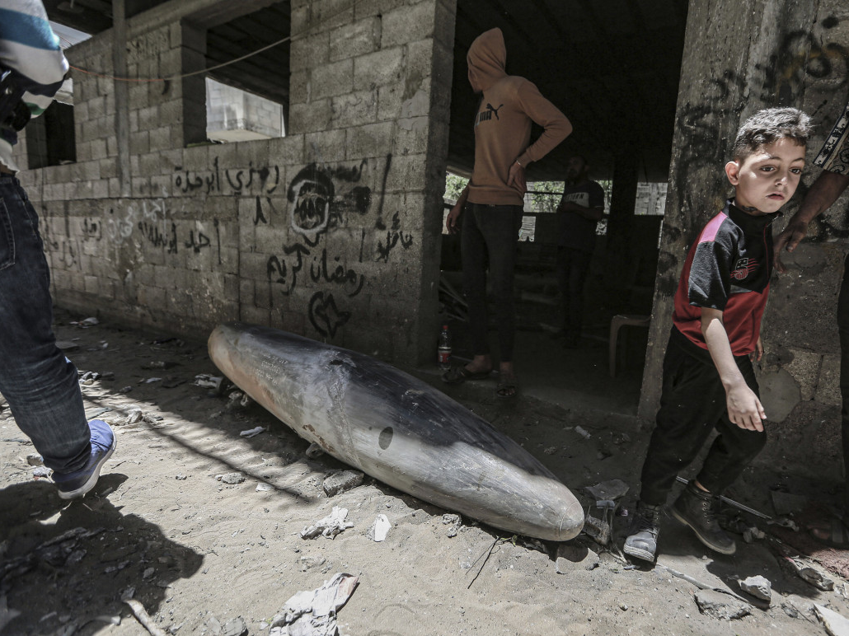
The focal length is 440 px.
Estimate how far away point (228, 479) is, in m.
2.293
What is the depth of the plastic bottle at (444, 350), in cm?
331.3
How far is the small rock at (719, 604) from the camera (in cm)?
153.5
